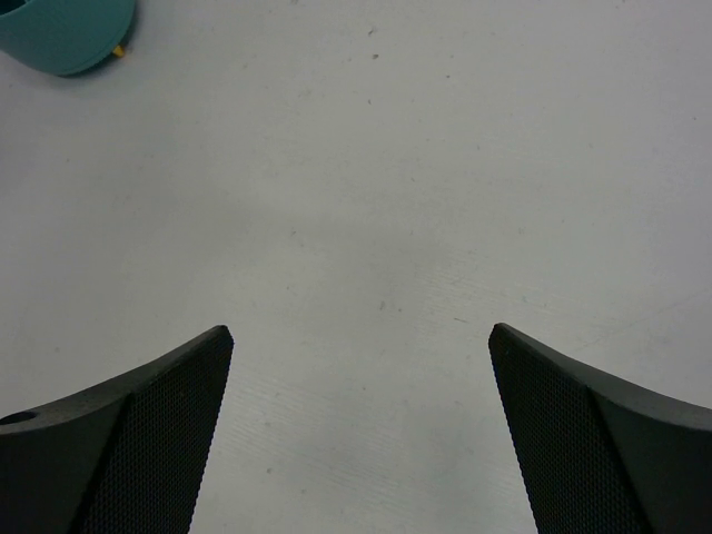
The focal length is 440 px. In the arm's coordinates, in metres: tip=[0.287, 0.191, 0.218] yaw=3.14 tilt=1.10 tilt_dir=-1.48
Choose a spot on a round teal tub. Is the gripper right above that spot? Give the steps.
Round teal tub: at (60, 38)
Spot straight below the gripper: (411, 352)
Offset right in the image ≈ -0.298 m
Offset up in the image ≈ 0.274 m
Image right, in the arm's axes = (cos(yaw), sin(yaw)) = (cos(3.14), sin(3.14)) = (-1.000, 0.002)
Image up, in the arm's axes = (-sin(yaw), cos(yaw)) = (-0.002, -1.000)
Move = offset right × image right + offset up × image up = -0.298 × (-1.000, 0.002) + 0.274 × (-0.002, -1.000) = (0.297, -0.275) m
New position = tip + move = (0.287, 0.191) + (0.297, -0.275) = (0.584, -0.084) m
Length of the move = √(0.297² + (-0.275)²) = 0.405 m
Lined up (within 0.02 m)? 0.405 ≥ 0.02, so no
